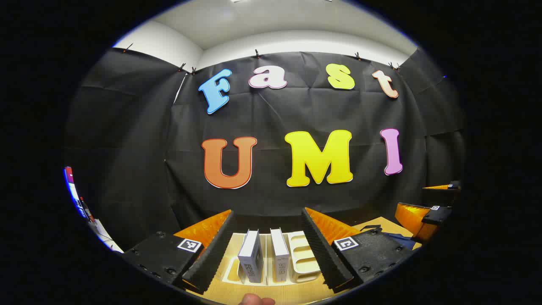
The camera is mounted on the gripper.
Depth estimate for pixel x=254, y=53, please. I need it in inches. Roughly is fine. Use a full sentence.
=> Looking through the camera, pixel x=254, y=53 is about 26 in away.
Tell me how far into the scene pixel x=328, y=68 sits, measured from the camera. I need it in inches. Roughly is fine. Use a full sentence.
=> The scene depth at pixel x=328, y=68 is 23 in.
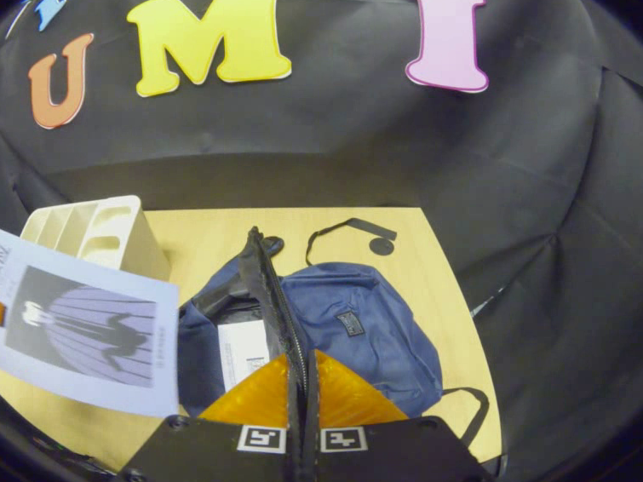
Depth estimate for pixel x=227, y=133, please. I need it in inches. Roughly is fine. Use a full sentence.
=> Looking through the camera, pixel x=227, y=133 is about 22 in away.
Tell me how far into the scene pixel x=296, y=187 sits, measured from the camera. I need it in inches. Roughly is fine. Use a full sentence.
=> The scene depth at pixel x=296, y=187 is 27 in.
